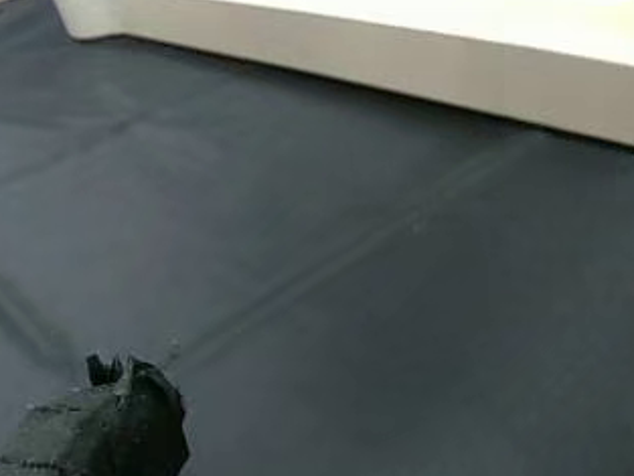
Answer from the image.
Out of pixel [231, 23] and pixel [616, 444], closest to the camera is pixel [616, 444].
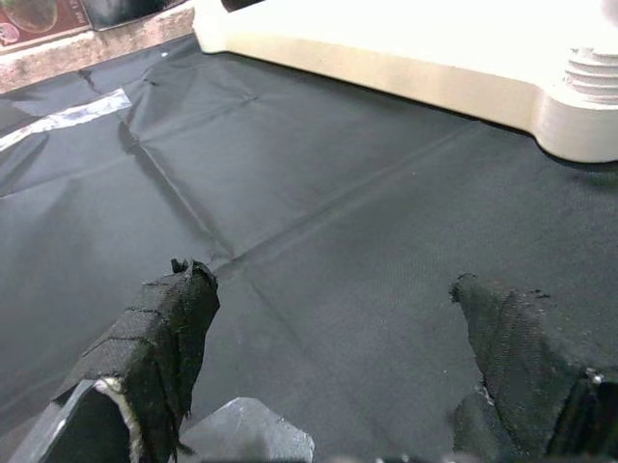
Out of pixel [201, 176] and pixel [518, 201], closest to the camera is pixel [518, 201].
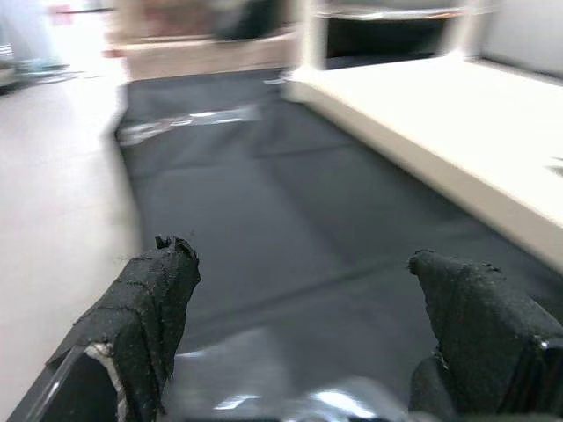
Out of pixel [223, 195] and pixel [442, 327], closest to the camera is pixel [442, 327].
